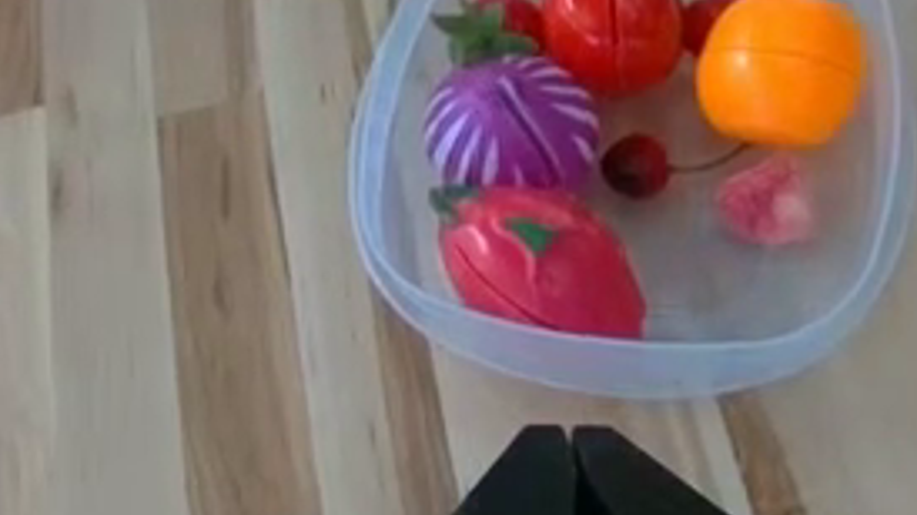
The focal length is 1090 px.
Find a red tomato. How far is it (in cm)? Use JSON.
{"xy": [617, 8], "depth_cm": 35.5}
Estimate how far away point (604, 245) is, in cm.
33.6
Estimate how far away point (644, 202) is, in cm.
37.8
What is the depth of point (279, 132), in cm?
40.7
